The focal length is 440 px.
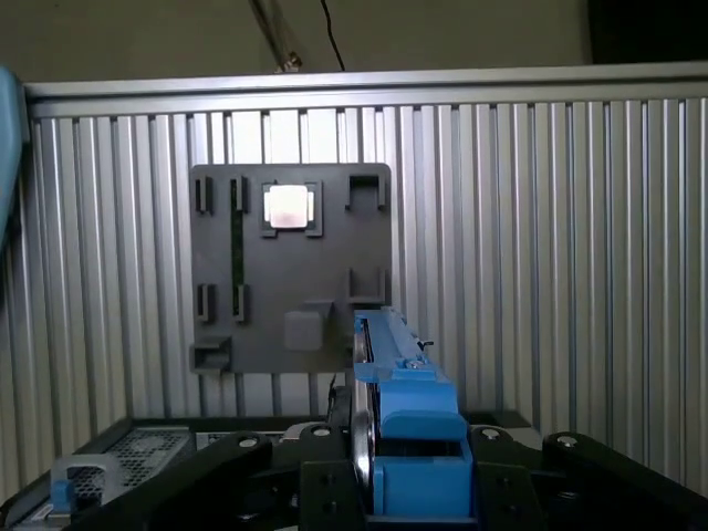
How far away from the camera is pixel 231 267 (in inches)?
17.33

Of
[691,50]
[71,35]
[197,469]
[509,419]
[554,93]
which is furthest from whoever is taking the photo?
[71,35]

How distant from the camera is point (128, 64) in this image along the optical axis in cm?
126.3

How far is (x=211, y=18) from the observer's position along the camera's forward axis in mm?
1259

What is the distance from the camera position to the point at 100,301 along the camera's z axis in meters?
0.459

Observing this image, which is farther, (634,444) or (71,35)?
(71,35)

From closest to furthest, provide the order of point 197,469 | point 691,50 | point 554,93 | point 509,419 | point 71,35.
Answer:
point 197,469 < point 509,419 < point 554,93 < point 691,50 < point 71,35

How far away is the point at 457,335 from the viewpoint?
0.458 m

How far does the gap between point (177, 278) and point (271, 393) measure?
156mm

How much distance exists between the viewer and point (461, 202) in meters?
0.456

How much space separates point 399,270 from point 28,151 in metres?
0.410

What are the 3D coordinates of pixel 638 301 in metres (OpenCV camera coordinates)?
(0.302, 0.031, 0.459)

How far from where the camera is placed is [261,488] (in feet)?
0.341

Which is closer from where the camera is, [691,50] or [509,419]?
[509,419]

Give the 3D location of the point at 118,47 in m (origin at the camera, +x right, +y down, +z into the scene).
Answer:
(-0.684, -0.657, 1.265)

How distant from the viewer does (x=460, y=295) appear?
1.499ft

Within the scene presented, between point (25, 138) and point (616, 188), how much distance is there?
23.81 inches

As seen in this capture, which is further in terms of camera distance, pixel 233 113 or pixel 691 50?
pixel 691 50

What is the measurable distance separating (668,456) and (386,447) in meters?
0.514

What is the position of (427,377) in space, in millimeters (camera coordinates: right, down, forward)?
(21, 30, 123)

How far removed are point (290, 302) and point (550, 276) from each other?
0.272 metres

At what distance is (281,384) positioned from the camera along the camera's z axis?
0.459 m

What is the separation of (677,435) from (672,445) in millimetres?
12
